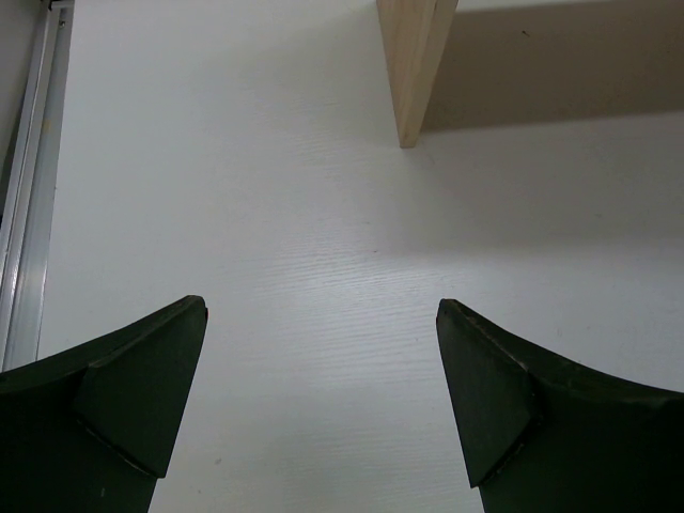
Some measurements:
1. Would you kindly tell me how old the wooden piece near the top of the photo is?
Can't tell from a photo
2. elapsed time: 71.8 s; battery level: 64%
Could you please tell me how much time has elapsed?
The elapsed time is 71.8 s.
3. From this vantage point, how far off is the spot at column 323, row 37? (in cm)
roughly 46.0 centimetres
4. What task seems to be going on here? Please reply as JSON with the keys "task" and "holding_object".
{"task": "unclear; the open gripper is over a pale surface", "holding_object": false}
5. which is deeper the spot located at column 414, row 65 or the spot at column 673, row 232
the spot at column 673, row 232
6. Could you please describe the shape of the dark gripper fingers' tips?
Angular, tapering to blunt points
